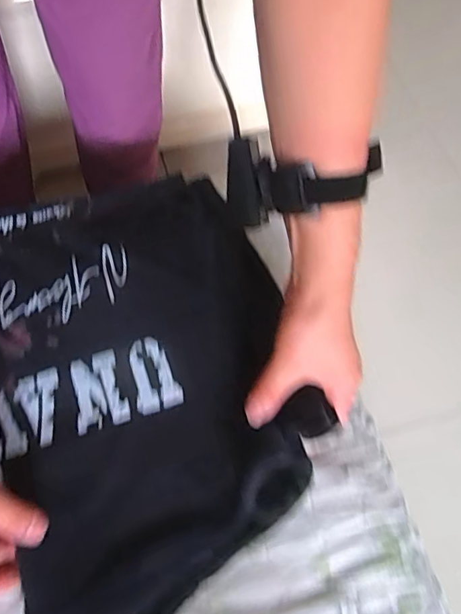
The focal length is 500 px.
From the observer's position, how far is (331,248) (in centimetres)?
34.6

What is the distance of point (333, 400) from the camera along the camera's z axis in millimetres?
380

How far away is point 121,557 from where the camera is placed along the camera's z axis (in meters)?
0.354

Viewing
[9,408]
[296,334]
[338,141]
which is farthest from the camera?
[9,408]

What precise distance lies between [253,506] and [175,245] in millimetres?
233

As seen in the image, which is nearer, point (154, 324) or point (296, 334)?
point (296, 334)

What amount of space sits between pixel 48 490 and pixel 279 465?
17.0cm

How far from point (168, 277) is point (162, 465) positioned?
0.530ft

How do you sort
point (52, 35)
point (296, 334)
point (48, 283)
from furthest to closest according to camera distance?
point (52, 35)
point (48, 283)
point (296, 334)

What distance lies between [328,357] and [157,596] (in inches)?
8.02

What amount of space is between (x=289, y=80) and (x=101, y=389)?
268 millimetres

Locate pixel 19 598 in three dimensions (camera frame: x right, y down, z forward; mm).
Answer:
(-152, 210, 355)

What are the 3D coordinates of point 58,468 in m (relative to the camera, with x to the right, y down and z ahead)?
(-0.130, 0.122, 0.374)

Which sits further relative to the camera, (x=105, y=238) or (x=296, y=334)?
(x=105, y=238)

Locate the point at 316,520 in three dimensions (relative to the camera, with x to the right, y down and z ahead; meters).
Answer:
(0.065, 0.163, 0.396)

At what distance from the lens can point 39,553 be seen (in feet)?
1.130

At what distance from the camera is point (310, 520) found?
395mm

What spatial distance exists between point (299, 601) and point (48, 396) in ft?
0.794

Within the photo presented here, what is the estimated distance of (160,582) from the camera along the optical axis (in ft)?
1.151

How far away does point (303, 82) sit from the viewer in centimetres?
30.7

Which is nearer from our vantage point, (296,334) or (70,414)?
(296,334)

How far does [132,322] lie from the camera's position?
43.2 centimetres

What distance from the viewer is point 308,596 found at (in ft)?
1.215
